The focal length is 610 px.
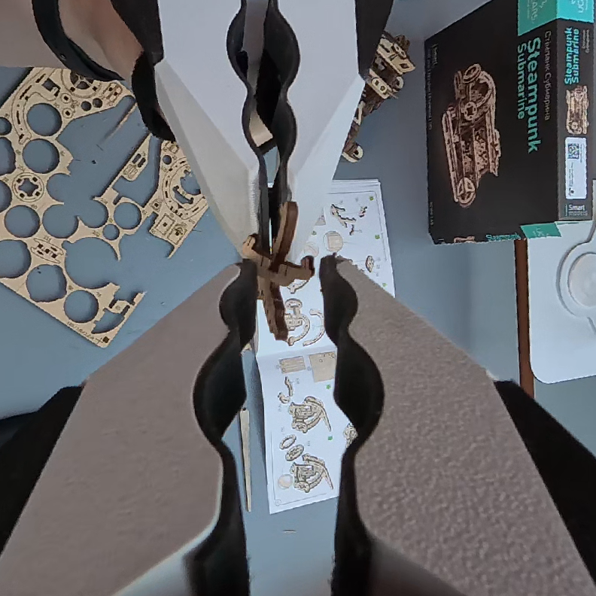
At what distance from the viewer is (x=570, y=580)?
65 millimetres

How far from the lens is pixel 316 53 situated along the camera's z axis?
0.590 feet

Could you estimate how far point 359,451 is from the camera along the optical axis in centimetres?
8.3

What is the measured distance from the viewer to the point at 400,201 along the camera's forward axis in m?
0.599

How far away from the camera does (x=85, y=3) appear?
0.269m

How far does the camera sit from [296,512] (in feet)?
1.860

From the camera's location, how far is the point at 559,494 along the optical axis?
7.6 centimetres

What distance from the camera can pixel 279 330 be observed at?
163 mm
